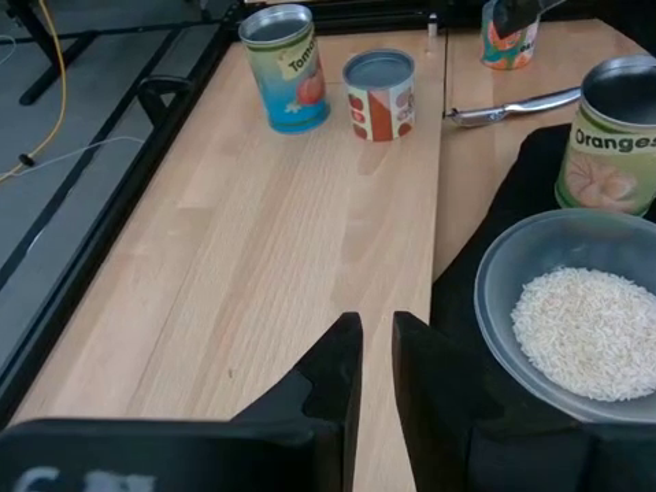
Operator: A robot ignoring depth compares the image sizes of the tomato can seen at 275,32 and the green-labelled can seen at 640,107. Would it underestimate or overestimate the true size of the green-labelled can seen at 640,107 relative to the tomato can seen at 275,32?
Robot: overestimate
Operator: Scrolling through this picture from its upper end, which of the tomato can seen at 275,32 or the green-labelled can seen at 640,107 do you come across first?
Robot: the tomato can
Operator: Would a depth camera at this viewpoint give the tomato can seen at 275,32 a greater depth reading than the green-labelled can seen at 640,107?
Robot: yes
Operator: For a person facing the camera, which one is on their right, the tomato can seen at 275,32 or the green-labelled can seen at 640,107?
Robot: the tomato can
